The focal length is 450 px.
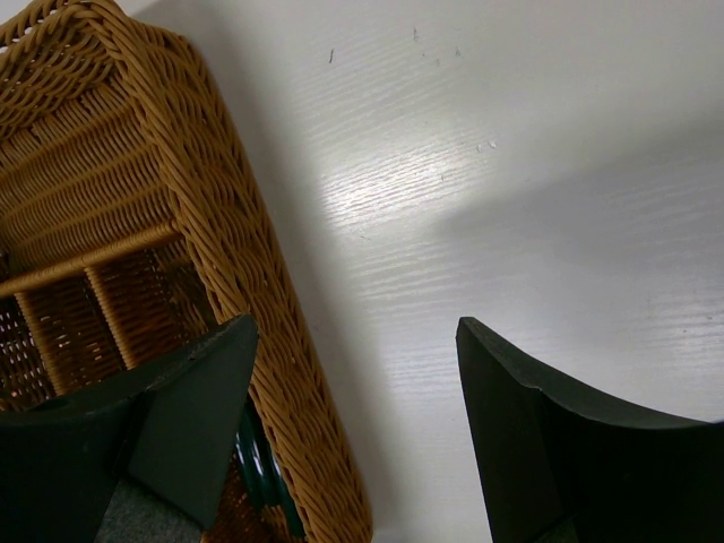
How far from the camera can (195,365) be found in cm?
9.9

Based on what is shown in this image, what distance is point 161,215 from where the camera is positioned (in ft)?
0.984

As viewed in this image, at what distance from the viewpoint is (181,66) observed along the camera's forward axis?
0.243 metres

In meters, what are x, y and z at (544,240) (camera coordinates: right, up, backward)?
(0.085, 0.014, -0.219)

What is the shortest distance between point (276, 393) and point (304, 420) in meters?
0.040

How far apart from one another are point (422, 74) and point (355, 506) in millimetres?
267

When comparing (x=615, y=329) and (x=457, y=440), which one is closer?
(x=615, y=329)

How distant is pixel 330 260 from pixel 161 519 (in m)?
0.192

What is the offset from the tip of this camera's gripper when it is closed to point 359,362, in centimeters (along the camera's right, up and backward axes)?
(-0.2, -4.1, -13.3)

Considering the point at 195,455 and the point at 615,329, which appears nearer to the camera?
the point at 195,455

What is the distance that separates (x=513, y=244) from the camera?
0.739ft

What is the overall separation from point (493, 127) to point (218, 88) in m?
0.164

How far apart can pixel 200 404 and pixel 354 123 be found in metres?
0.178

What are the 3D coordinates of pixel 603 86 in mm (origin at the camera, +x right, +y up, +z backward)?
(101, 79, -192)

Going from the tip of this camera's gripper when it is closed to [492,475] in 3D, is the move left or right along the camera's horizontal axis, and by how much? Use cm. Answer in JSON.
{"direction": "right", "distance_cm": 3.5}

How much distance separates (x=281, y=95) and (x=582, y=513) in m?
0.243

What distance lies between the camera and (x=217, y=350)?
11.3cm

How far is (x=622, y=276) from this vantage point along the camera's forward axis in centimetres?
21.0

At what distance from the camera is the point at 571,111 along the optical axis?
7.83 inches

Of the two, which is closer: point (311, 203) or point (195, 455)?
point (195, 455)

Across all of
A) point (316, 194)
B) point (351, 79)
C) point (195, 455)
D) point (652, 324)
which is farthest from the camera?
point (316, 194)

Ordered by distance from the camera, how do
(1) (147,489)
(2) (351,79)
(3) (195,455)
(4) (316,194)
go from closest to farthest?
(1) (147,489) → (3) (195,455) → (2) (351,79) → (4) (316,194)

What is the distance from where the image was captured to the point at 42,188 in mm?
340

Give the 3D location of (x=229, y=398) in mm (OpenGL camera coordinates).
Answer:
(-40, -36, -122)

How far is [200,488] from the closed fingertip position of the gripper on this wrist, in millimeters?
66

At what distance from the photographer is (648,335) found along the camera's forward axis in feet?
0.698

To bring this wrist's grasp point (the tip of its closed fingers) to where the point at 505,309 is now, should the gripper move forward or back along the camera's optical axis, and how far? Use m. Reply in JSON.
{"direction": "forward", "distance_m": 0.087}
